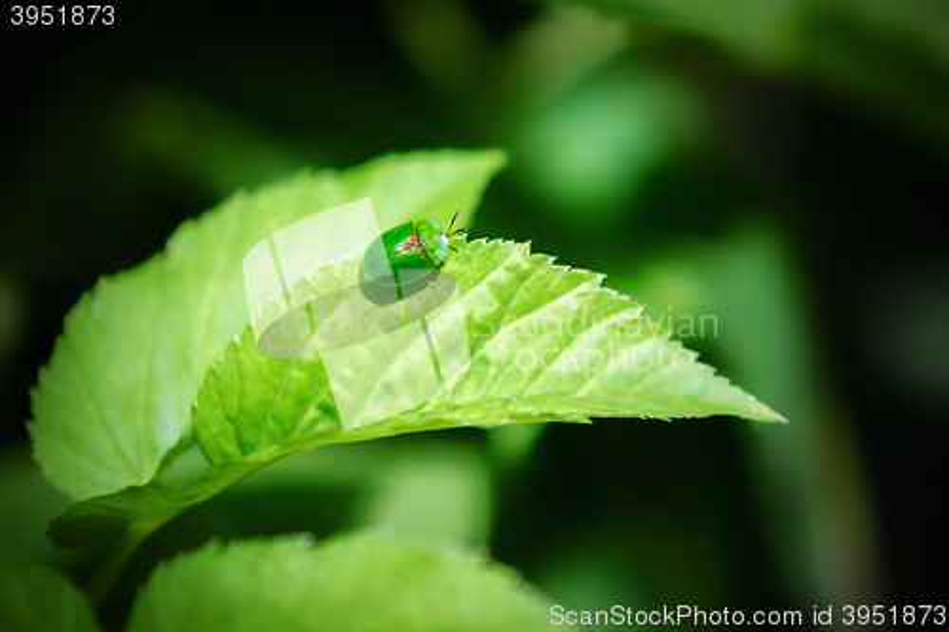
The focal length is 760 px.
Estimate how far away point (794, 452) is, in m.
0.10
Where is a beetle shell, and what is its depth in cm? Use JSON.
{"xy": [405, 253], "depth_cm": 7.2}
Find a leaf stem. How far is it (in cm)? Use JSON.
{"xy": [118, 560], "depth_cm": 6.4}
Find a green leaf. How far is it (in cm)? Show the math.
Pixel: (488, 393)
Endpoints: (50, 530), (665, 331)
Span in pixels = sqrt((665 - 50)^2 + (530 - 331)^2) = 646 px
True span ≈ 5.3 cm
Depth = focal length * true span / span in pixels = 760 * 5.3 / 646 = 6.2 cm
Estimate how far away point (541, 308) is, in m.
0.06
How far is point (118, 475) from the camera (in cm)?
7.0
